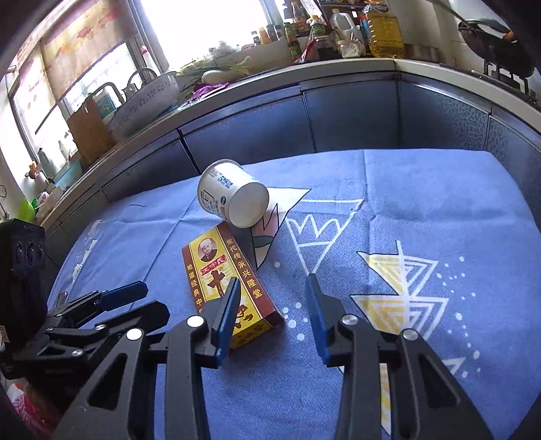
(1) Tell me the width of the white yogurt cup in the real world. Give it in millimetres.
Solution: 53 mm
